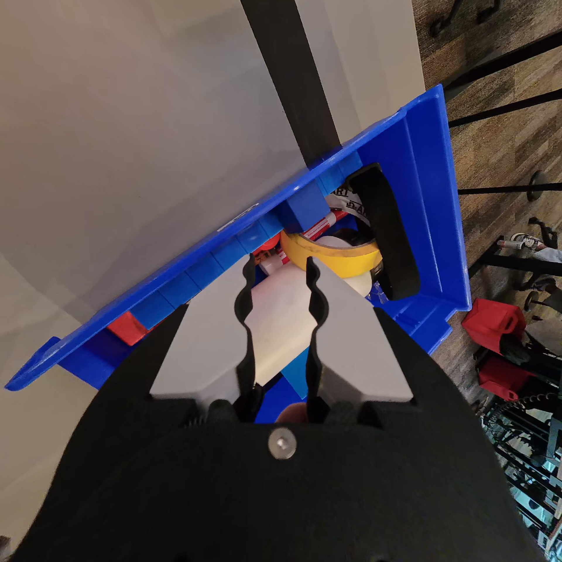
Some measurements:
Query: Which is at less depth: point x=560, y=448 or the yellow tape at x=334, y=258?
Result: The yellow tape at x=334, y=258.
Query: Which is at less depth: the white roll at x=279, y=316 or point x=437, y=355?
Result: The white roll at x=279, y=316.
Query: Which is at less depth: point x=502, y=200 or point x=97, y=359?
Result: Point x=97, y=359.
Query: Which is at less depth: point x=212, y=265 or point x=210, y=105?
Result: Point x=212, y=265.
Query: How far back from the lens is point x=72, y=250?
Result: About 16.9cm.
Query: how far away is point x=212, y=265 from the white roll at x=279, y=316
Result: About 6.6cm.
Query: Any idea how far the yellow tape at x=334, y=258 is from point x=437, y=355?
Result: About 232.9cm.
